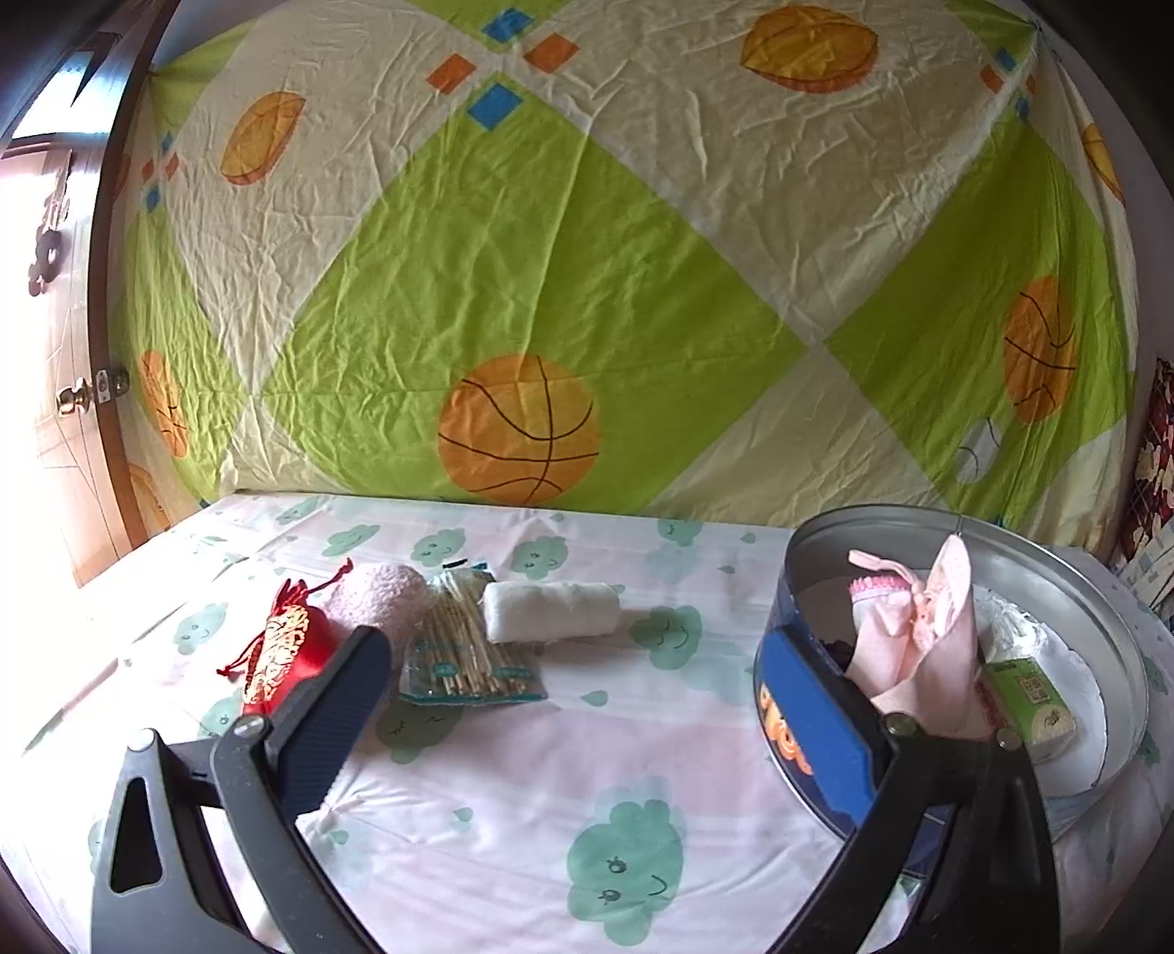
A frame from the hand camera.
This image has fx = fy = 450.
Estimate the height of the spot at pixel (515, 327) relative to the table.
Its height is 0.177 m.
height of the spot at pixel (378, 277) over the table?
It's 0.234 m up.
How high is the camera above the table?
It's 0.180 m up.
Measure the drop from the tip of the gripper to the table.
The drop is 0.097 m.
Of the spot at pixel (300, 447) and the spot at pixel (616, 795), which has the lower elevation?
It's the spot at pixel (616, 795).
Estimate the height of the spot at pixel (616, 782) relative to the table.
It's 0.000 m up.
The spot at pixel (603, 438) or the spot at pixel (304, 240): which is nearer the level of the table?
It's the spot at pixel (603, 438).
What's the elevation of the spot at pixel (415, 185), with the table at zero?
Its height is 0.314 m.
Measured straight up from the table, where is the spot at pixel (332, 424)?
It's 0.098 m up.
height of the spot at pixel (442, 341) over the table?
Its height is 0.169 m.
